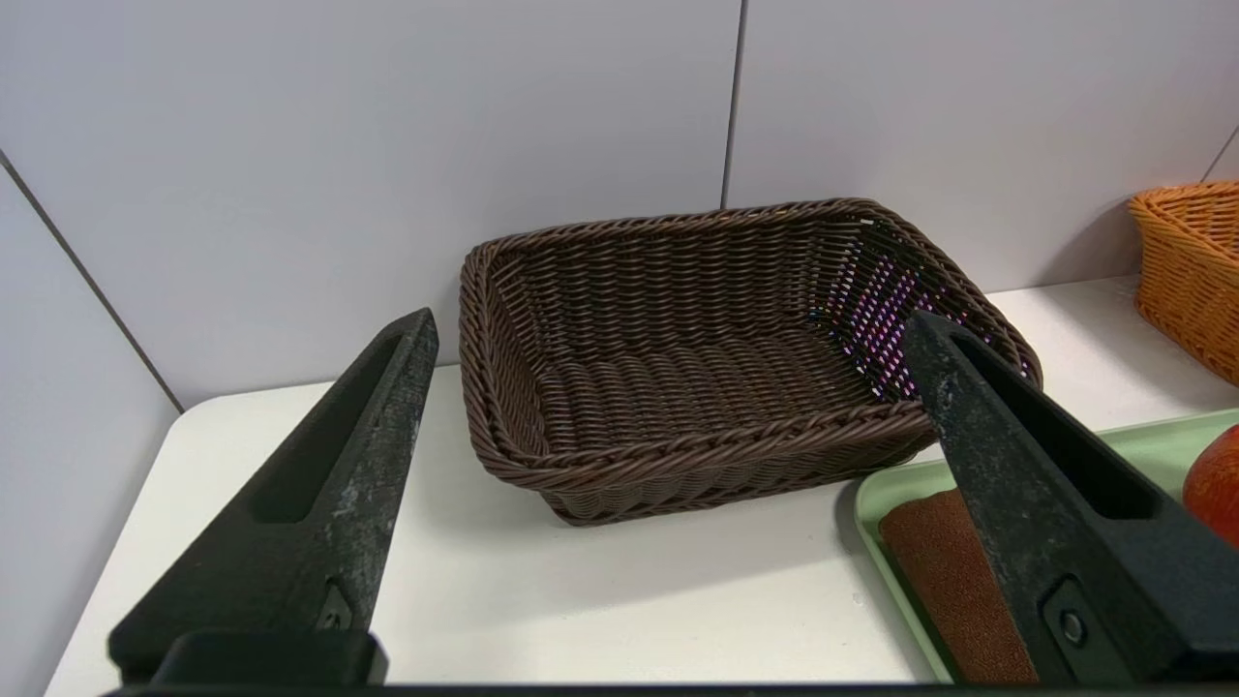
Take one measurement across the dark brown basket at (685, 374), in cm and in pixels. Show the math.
True size ≈ 29.9 cm
Edge pixels: (463, 392), (1000, 313)
Size in pixels = sqrt((1000 - 463)^2 + (392 - 313)^2) = 543 px
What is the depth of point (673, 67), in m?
0.364
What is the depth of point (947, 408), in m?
0.104
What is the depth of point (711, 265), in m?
0.444
